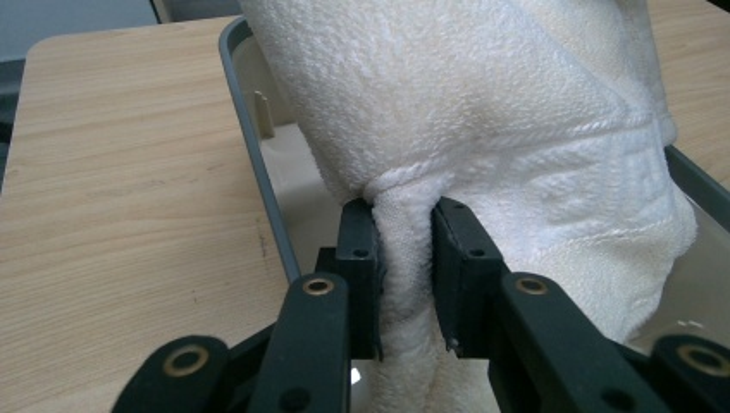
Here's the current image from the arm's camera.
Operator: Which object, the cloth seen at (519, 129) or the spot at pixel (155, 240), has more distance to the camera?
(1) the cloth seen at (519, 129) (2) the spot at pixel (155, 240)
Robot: (2) the spot at pixel (155, 240)
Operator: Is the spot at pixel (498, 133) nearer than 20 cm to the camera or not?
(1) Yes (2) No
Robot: (1) Yes
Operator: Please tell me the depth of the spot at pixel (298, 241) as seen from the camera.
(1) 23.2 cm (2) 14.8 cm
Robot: (1) 23.2 cm
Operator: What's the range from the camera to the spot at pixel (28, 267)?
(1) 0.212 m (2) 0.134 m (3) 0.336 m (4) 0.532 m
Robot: (1) 0.212 m
